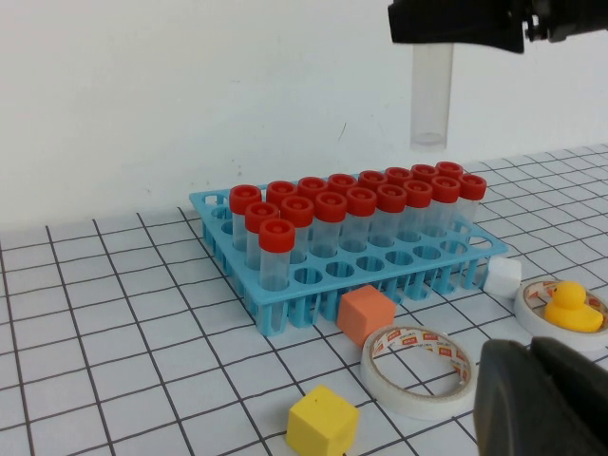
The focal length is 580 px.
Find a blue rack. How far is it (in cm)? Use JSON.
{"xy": [442, 261], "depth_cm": 54.2}
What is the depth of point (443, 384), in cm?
47.0
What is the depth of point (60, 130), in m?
0.589
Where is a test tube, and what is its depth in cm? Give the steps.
Pixel: (243, 195)
Edges: (232, 237), (248, 185)
Size in pixels = √((248 - 232)² + (237 - 185)²) = 54 px
Actual size ≈ 5.0 cm
Distance from the camera = focal length · actual size / size in pixels = 580 · 5.0 / 54 = 53.7 cm
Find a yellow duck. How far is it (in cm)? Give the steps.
Pixel: (566, 311)
Edges: (567, 328), (585, 292)
Size in pixels = √((585 - 567)² + (328 - 292)²) = 40 px
Actual size ≈ 3.9 cm
Distance from the camera = focal length · actual size / size in pixels = 580 · 3.9 / 40 = 56.5 cm
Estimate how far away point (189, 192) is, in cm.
69.3
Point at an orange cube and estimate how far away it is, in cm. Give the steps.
Pixel: (366, 311)
Edges: (344, 332), (383, 294)
Size in pixels = √((383 - 344)² + (332 - 294)²) = 54 px
Actual size ≈ 4.9 cm
Distance from the camera = focal length · actual size / size in pixels = 580 · 4.9 / 54 = 52.6 cm
